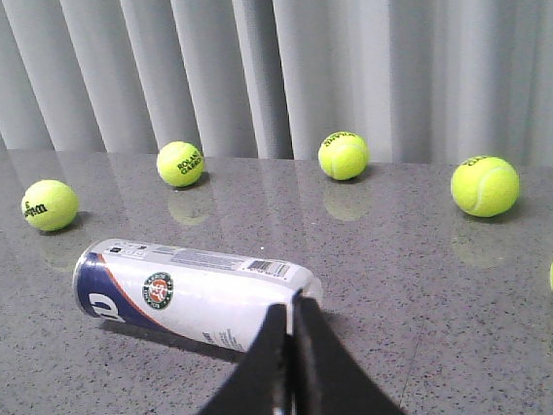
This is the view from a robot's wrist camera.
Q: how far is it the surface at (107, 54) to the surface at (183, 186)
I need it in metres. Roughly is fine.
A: Approximately 0.33 metres.
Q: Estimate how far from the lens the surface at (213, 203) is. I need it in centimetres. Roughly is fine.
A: Approximately 66 centimetres.
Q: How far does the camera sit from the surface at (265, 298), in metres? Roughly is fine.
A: Approximately 0.34 metres.
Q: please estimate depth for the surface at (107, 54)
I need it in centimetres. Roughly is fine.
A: Approximately 88 centimetres.
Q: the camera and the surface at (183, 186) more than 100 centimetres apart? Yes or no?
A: No.
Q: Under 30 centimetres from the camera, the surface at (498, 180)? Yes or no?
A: No.
